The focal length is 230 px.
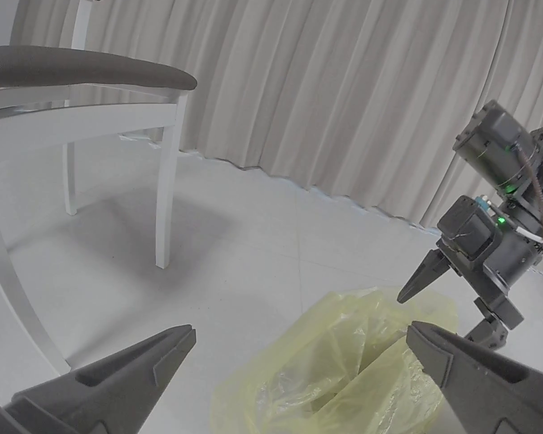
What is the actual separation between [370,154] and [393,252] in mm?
599

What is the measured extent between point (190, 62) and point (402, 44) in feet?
3.636

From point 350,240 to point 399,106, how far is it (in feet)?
2.577

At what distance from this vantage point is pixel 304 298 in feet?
1.952

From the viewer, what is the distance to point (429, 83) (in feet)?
3.115

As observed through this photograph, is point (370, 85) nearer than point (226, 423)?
No

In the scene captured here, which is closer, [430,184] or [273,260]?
[273,260]

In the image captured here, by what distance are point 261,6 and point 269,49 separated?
0.240 m

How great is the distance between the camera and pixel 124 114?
27.4cm

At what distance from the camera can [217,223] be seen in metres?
0.783

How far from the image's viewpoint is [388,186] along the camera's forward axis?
1.293 metres

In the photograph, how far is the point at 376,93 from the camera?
1047 millimetres

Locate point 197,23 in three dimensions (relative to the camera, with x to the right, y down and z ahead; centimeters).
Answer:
(-41.4, -101.4, 99.2)

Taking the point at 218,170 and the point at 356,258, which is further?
the point at 218,170

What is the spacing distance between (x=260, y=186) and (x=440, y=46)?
120.8 cm

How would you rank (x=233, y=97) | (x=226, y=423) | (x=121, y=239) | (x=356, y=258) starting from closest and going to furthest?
1. (x=226, y=423)
2. (x=121, y=239)
3. (x=356, y=258)
4. (x=233, y=97)

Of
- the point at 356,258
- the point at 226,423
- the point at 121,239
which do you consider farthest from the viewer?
the point at 356,258

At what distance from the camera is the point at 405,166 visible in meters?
1.211

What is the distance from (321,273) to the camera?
70.3 cm

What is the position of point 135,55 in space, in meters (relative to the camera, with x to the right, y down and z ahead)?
(-0.770, -0.883, 1.039)

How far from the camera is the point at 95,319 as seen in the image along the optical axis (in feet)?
1.233

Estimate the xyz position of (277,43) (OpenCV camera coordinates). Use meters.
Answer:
(0.013, -0.859, 0.994)

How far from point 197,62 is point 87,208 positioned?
885 millimetres
